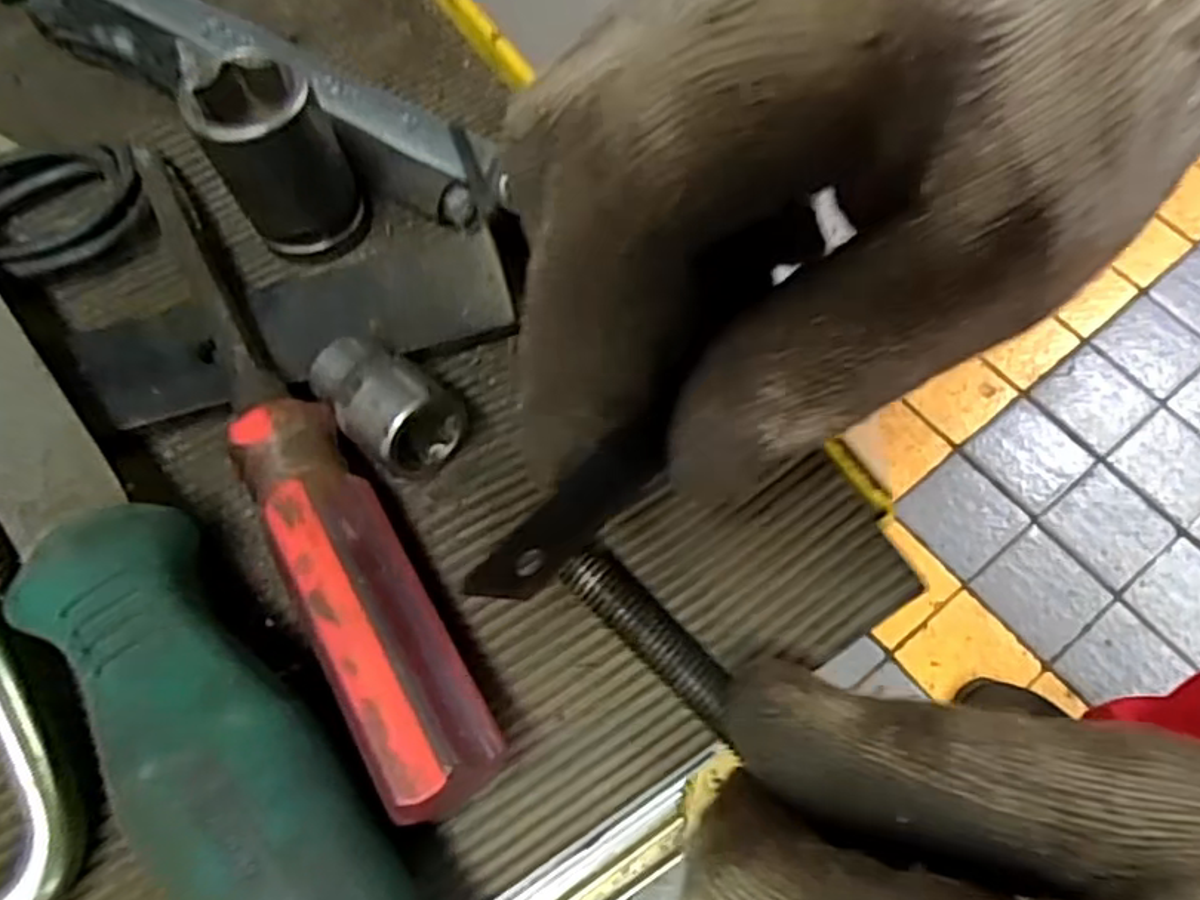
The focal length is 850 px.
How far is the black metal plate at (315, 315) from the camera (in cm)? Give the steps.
Edges: (90, 385), (506, 272)
True size ≈ 9.5 cm
Apparent size = √((506 - 90)² + (385 - 272)²) = 431 px
Depth = focal length × true size / apparent size = 850 × 9.5 / 431 = 18.7 cm
